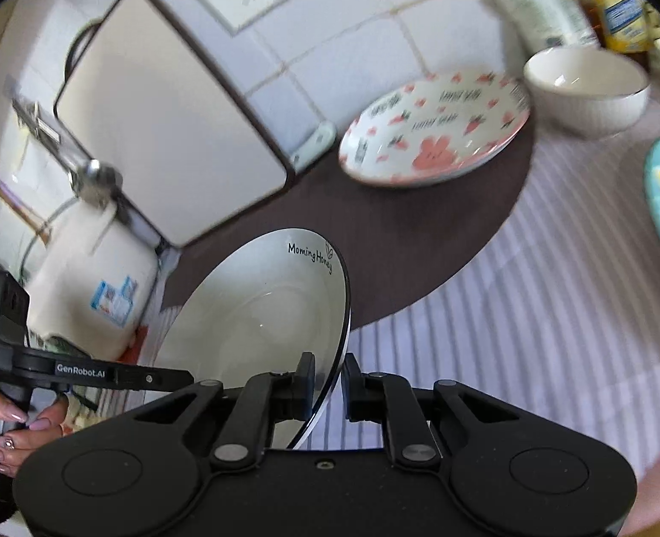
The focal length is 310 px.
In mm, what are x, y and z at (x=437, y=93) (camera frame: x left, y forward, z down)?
(-127, 314, -207)

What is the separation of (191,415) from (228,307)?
0.529ft

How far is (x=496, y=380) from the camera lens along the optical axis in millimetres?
146

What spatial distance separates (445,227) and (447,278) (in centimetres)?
4.6

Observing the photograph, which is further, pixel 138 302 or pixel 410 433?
pixel 138 302

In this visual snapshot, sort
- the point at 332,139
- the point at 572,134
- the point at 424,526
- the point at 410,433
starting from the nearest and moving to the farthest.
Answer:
the point at 424,526 < the point at 410,433 < the point at 572,134 < the point at 332,139

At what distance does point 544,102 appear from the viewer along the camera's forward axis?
0.611 feet

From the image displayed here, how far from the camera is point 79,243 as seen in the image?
1.179 ft

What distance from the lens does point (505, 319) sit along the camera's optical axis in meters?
0.161

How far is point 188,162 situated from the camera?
0.377 m

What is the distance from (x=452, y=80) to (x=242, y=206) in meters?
0.321

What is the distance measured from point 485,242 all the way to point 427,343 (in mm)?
80

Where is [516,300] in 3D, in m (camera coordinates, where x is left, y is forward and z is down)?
(-0.111, 0.163, 0.017)

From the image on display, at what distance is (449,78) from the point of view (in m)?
0.301

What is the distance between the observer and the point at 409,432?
0.060 metres

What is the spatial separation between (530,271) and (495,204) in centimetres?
6.5

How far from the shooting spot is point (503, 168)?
222mm

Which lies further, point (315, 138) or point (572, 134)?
point (315, 138)

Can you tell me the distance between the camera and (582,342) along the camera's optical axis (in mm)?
127

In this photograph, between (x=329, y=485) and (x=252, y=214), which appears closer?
(x=329, y=485)

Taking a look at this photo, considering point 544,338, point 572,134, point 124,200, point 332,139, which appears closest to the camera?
point 544,338

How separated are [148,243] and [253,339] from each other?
1.461 ft

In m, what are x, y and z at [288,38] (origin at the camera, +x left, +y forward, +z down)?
(0.046, 0.295, -0.271)
